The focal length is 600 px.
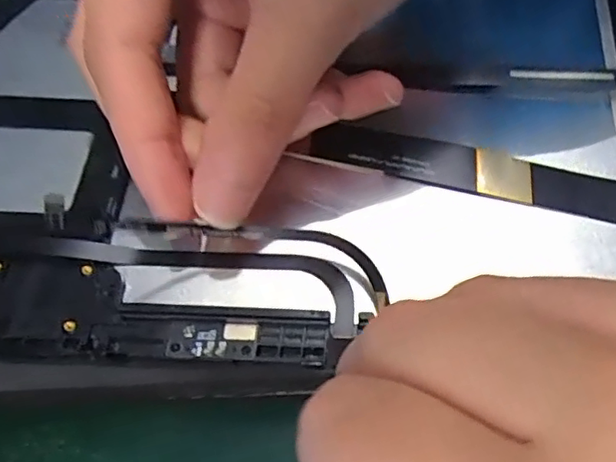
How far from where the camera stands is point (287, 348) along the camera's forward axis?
5.54 inches

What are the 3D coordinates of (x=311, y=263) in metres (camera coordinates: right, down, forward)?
(0.002, 0.009, 0.154)

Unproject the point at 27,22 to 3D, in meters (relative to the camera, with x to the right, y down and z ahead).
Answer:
(-0.082, -0.062, 0.209)

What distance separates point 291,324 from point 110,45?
0.233 ft

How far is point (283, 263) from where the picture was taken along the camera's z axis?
155 millimetres

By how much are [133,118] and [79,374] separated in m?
0.060

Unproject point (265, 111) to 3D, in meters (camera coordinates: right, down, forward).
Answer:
(-0.008, -0.026, 0.142)

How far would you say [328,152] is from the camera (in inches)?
6.66

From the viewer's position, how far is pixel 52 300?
155 millimetres

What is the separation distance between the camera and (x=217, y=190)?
0.479 ft

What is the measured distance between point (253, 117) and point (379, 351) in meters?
0.073

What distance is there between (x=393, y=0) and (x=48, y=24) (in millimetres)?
118

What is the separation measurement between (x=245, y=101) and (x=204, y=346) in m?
0.057

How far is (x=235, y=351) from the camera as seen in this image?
14.3 centimetres

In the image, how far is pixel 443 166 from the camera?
16.1 centimetres

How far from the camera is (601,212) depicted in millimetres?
150

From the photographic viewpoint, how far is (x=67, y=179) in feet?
0.579
